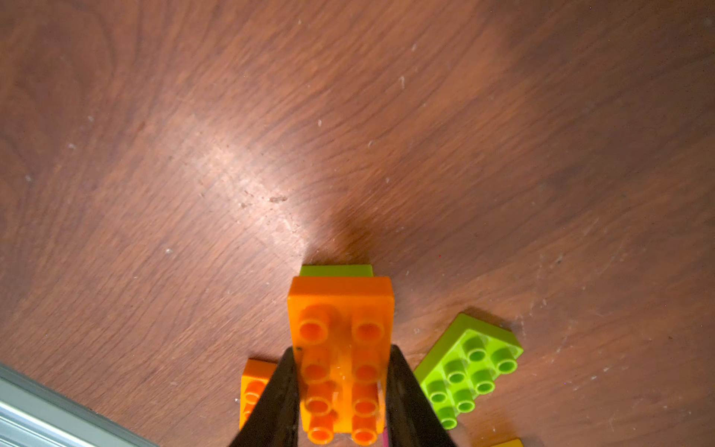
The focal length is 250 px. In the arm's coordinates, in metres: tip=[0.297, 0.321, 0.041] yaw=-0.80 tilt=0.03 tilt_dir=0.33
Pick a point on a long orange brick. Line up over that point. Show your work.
Long orange brick: at (340, 305)
Spot straight below the gripper: (348, 362)
Gap right in the picture ≈ -0.003 m
Gap up in the picture ≈ 0.030 m
Picture right, in the arm's axes = (cos(yaw), sin(yaw)) = (cos(-0.80), sin(-0.80)) = (0.697, -0.717)
Picture up, in the arm's axes = (-sin(yaw), cos(yaw)) = (0.717, 0.697)
Move = gap right × picture right + gap up × picture up = -0.003 × (0.697, -0.717) + 0.030 × (0.717, 0.697) = (0.019, 0.023) m
Target = tip + move = (0.297, 0.321) + (0.019, 0.023) = (0.316, 0.344) m
Distance to move = √(0.019² + 0.023²) = 0.030 m
Lined up to begin with (within 0.02 m)? 0.030 ≥ 0.02, so no
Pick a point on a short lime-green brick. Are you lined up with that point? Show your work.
Short lime-green brick: at (335, 269)
Spot straight below the gripper: (348, 362)
Gap right in the picture ≈ -0.005 m
Gap up in the picture ≈ 0.022 m
Picture right, in the arm's axes = (cos(yaw), sin(yaw)) = (cos(-0.80), sin(-0.80)) = (0.697, -0.717)
Picture up, in the arm's axes = (-sin(yaw), cos(yaw)) = (0.717, 0.697)
Move = gap right × picture right + gap up × picture up = -0.005 × (0.697, -0.717) + 0.022 × (0.717, 0.697) = (0.012, 0.019) m
Target = tip + move = (0.297, 0.321) + (0.012, 0.019) = (0.309, 0.340) m
Distance to move = √(0.012² + 0.019²) = 0.022 m
Lined up (within 0.02 m)? 0.022 ≥ 0.02, so no
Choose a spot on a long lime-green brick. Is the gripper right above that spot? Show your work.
Long lime-green brick: at (469, 368)
Spot straight below the gripper: (348, 362)
Gap right in the picture ≈ 0.061 m
Gap up in the picture ≈ -0.027 m
Picture right, in the arm's axes = (cos(yaw), sin(yaw)) = (cos(-0.80), sin(-0.80)) = (0.697, -0.717)
Picture up, in the arm's axes = (-sin(yaw), cos(yaw)) = (0.717, 0.697)
Move = gap right × picture right + gap up × picture up = 0.061 × (0.697, -0.717) + (-0.027) × (0.717, 0.697) = (0.023, -0.063) m
Target = tip + move = (0.297, 0.321) + (0.023, -0.063) = (0.320, 0.258) m
Distance to move = √(0.023² + (-0.063)²) = 0.067 m
Lined up (within 0.02 m)? 0.067 ≥ 0.02, so no
